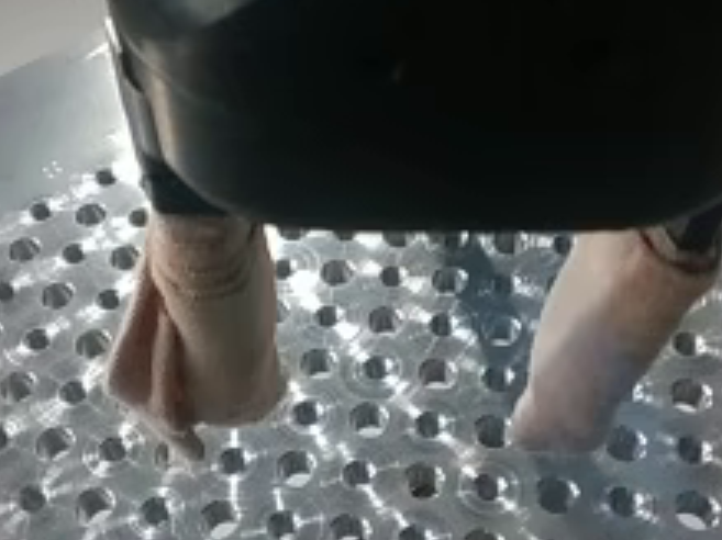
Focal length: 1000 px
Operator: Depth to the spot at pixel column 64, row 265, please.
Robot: 0.264 meters.
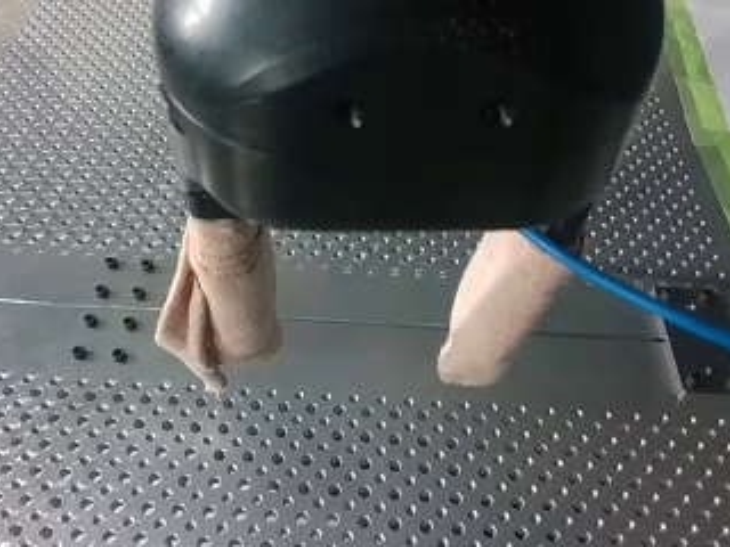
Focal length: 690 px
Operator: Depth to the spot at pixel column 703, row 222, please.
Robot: 0.635 meters.
